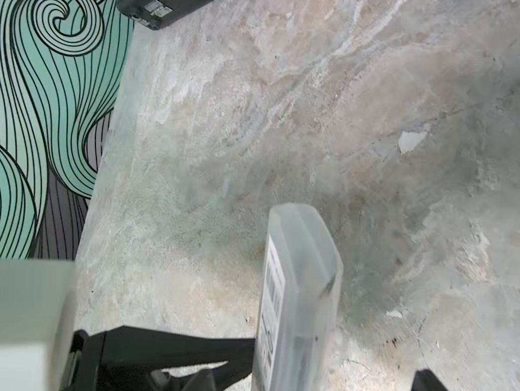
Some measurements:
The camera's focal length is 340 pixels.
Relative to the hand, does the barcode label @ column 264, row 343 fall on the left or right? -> left
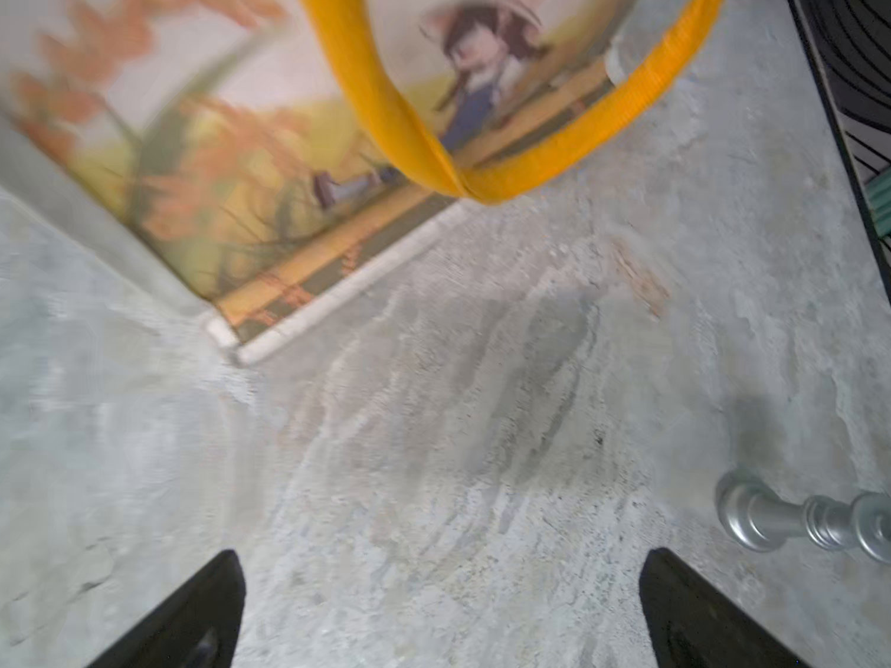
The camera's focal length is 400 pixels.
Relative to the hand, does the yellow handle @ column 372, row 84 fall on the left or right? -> left
